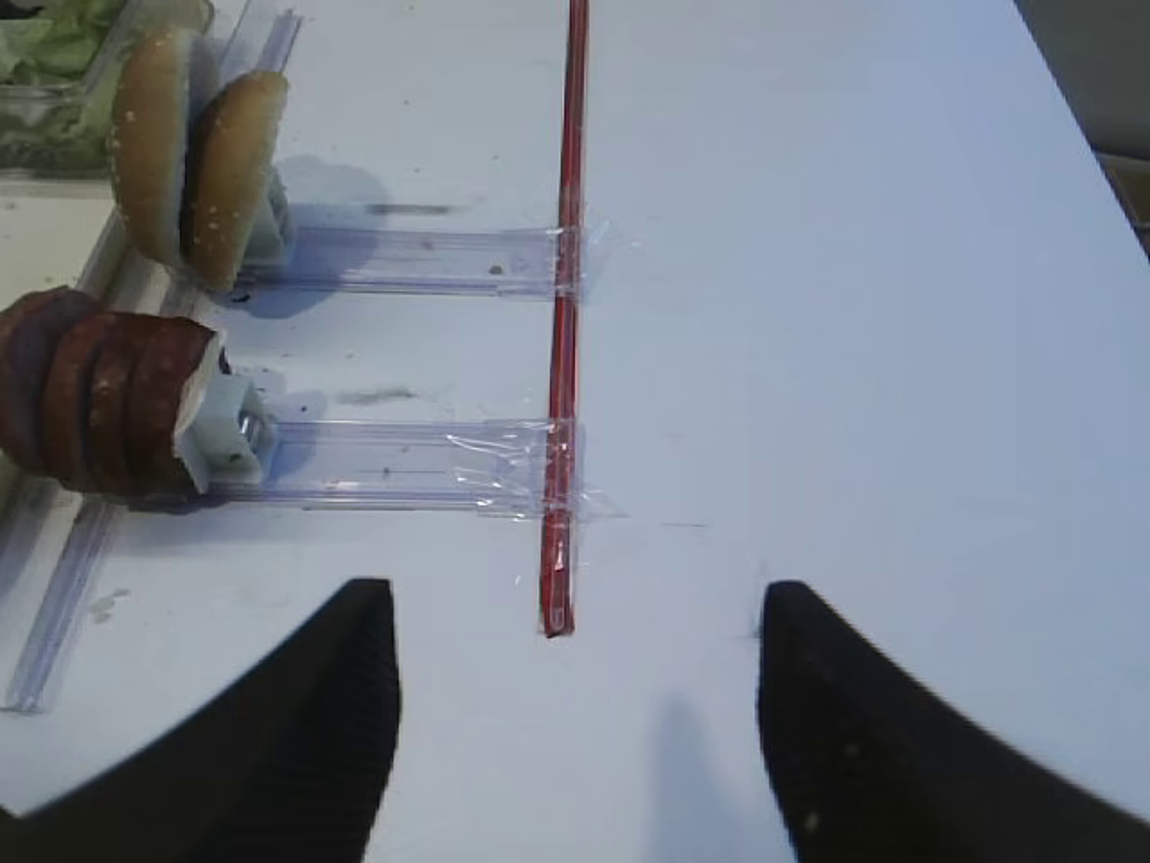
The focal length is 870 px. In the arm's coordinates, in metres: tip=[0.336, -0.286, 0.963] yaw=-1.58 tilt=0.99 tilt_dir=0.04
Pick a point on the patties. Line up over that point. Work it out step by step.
Patties: pixel (101, 403)
Where the gripper would land: (607, 841)
Gap right in the image ≈ -0.147 m
Gap up in the image ≈ 0.109 m
Image right, in the arm's axes = (cos(yaw), sin(yaw)) = (cos(-1.58), sin(-1.58)) = (-0.009, -1.000)
Image up, in the arm's axes = (-sin(yaw), cos(yaw)) = (1.000, -0.009)
Move = gap right · image right + gap up · image up = -0.147 · (-0.009, -1.000) + 0.109 · (1.000, -0.009) = (0.110, 0.146) m
Target = tip + move = (0.336, -0.286) + (0.110, 0.146) = (0.446, -0.140) m
Distance to move = √(0.110² + 0.146²) = 0.183 m
Already lined up (within 0.02 m)? 0.183 ≥ 0.02, so no
